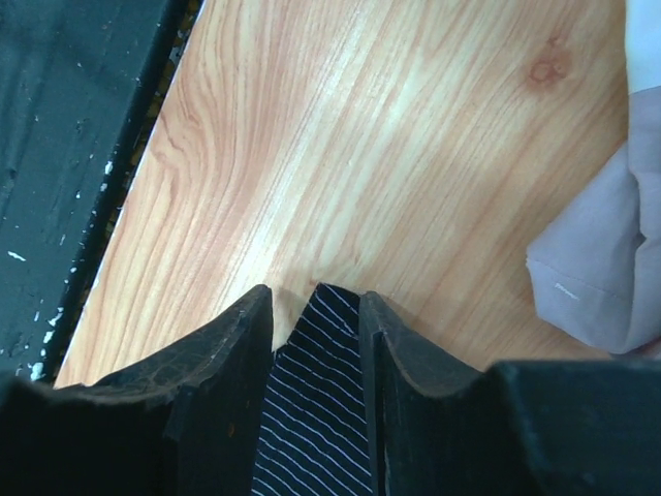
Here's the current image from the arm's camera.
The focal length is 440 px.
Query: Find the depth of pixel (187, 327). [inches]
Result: 6.7 inches
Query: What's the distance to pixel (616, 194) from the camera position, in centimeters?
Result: 12.3 centimeters
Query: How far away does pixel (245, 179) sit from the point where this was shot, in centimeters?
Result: 15.9 centimeters
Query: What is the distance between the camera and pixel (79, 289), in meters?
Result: 0.182 meters
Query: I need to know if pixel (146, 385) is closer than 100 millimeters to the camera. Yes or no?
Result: yes
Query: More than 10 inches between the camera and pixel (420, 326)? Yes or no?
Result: no
